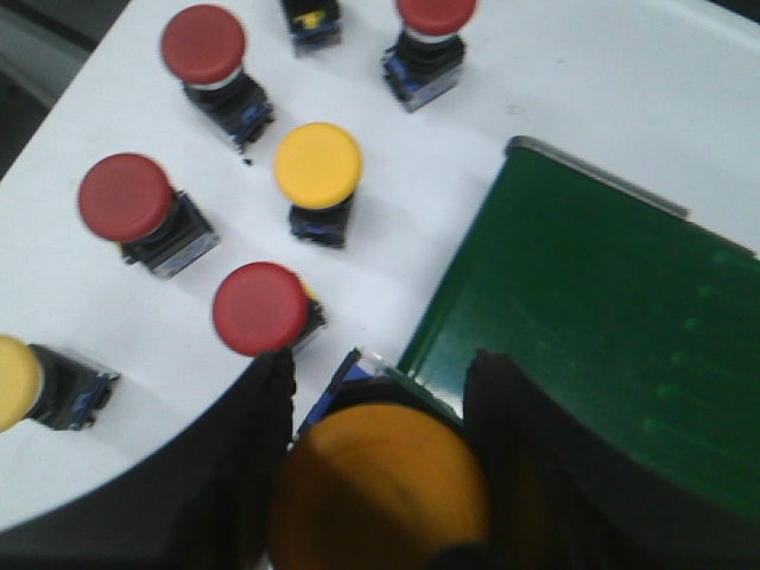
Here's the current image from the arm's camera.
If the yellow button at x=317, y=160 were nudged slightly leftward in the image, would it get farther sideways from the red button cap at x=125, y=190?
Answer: no
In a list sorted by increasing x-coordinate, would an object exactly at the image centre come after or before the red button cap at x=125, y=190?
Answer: after
